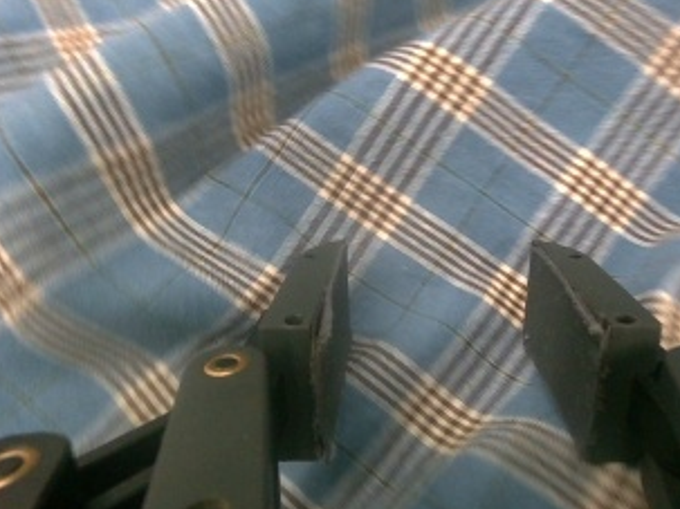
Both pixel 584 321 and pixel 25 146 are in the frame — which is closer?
pixel 584 321

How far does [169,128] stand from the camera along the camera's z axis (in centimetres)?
14.9

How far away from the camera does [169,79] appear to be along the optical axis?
14.8 cm

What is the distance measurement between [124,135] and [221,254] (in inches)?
1.73

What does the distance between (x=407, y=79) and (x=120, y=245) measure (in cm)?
10.0

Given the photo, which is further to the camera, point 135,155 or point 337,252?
point 135,155

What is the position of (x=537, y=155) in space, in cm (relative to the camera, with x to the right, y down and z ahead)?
(6.1, -3.0, 14.4)

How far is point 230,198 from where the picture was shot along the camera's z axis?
152mm

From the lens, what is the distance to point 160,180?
15.1cm

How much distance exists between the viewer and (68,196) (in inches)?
5.73

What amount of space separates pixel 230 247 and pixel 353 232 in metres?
0.036

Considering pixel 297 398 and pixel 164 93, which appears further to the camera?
pixel 164 93

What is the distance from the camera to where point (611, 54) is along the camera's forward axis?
0.151 metres

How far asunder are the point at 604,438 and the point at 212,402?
6.0 centimetres

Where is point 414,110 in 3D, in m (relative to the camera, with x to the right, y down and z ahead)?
(0.023, -0.044, 0.149)

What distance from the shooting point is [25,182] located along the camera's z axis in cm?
14.3

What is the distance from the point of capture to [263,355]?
0.074 m

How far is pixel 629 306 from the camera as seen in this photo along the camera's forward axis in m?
0.072

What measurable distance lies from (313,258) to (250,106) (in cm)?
7.7

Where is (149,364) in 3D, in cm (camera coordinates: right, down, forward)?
(-5.1, 3.0, 13.7)

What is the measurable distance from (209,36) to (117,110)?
0.035 meters
